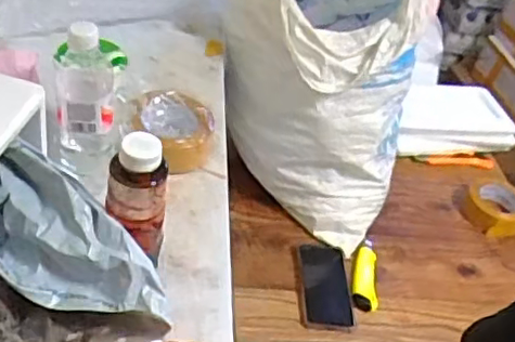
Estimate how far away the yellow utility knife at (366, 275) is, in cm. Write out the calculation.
Edge pixels: (365, 240), (368, 312)
Physical size across the line of sight: about 12.1 cm
Apparent size = sqrt((368 - 365)^2 + (312 - 240)^2) = 72 px
Focal length: about 660 px
Depth = focal length * physical size / apparent size = 660 * 12.1 / 72 = 110.9 cm
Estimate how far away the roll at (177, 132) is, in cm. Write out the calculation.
Edge pixels: (172, 90), (172, 174)
Physical size across the line of sight: about 11.1 cm
Apparent size = 174 - 90 = 84 px
Depth = focal length * physical size / apparent size = 660 * 11.1 / 84 = 87.2 cm
